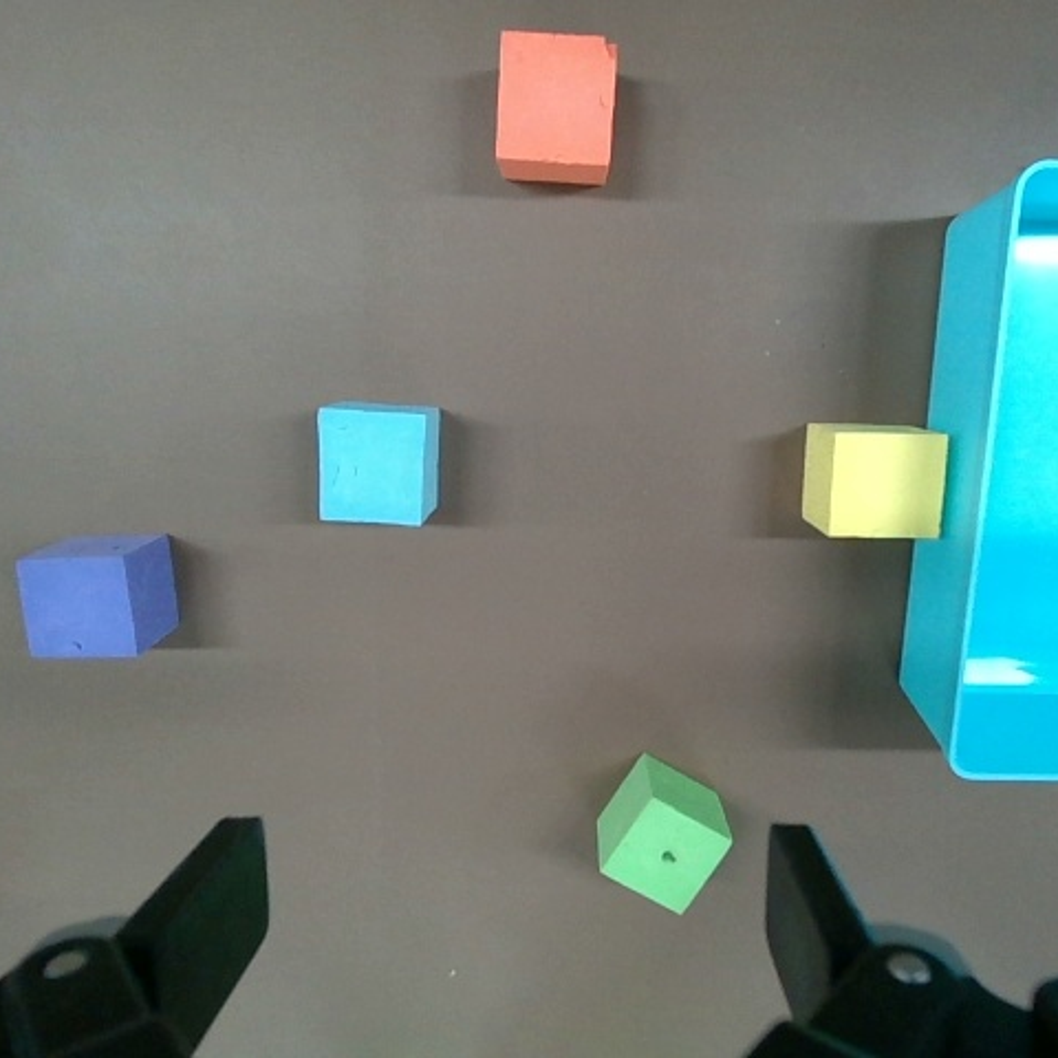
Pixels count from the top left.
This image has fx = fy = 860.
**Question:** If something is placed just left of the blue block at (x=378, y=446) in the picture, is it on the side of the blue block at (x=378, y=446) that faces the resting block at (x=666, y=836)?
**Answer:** no

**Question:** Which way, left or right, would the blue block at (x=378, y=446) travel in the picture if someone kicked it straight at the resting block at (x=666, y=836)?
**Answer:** right

